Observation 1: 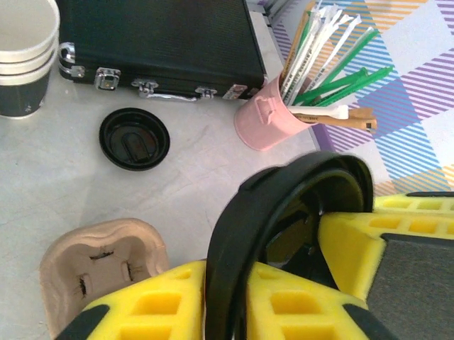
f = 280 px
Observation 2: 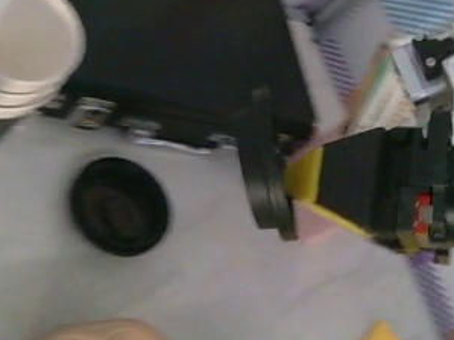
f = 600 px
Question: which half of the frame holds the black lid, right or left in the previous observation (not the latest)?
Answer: left

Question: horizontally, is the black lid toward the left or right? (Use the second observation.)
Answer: left

